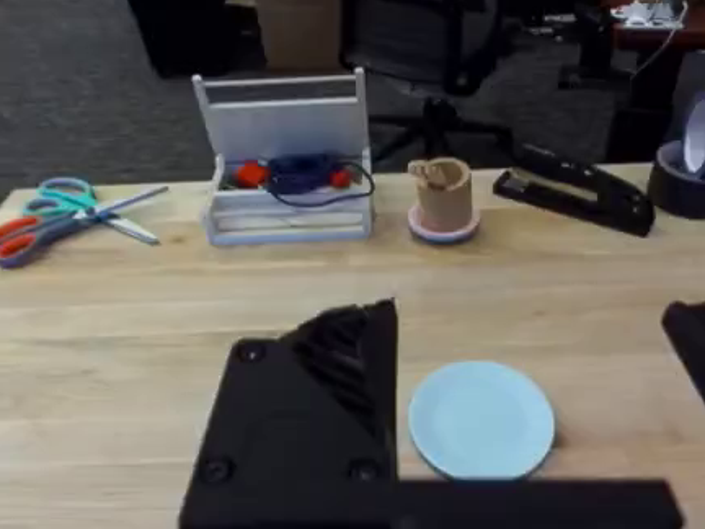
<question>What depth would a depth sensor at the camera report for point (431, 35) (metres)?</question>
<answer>1.91 m</answer>
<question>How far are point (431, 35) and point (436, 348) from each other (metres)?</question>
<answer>1.61 m</answer>
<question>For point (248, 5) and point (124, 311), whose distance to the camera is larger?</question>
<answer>point (248, 5)</answer>
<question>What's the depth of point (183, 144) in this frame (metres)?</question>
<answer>2.74 m</answer>
